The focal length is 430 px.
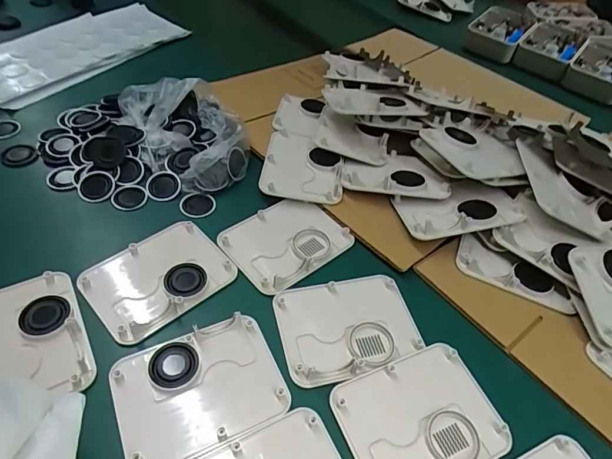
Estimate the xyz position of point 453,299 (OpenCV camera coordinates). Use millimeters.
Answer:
(148, 70, 429)

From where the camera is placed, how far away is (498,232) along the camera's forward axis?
0.45m

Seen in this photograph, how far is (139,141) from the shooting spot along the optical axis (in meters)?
0.53

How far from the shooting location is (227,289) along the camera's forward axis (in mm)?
415

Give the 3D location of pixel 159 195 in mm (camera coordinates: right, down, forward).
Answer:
(-168, -39, 494)

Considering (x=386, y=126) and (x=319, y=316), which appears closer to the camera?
(x=319, y=316)

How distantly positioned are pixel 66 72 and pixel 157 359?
0.57m

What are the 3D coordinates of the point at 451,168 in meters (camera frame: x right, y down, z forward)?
(0.171, -0.072, 0.503)

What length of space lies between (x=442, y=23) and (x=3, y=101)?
862 mm

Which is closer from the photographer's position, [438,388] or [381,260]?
[438,388]

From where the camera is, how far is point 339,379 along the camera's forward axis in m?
0.36

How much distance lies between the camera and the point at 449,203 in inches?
19.03

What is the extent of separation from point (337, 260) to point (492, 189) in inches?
8.03

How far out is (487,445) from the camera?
33.6 centimetres

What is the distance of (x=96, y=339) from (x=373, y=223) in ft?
0.99

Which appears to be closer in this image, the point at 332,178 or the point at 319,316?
the point at 319,316

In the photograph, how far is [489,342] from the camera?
398 millimetres

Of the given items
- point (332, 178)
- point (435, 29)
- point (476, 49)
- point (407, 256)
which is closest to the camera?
point (407, 256)

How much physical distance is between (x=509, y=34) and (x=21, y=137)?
33.03 inches

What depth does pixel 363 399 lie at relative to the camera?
350mm

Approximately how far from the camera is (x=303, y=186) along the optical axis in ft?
1.65

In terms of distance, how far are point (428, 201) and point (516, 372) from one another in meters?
0.20

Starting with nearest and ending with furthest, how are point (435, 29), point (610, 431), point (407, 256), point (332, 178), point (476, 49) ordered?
point (610, 431), point (407, 256), point (332, 178), point (476, 49), point (435, 29)
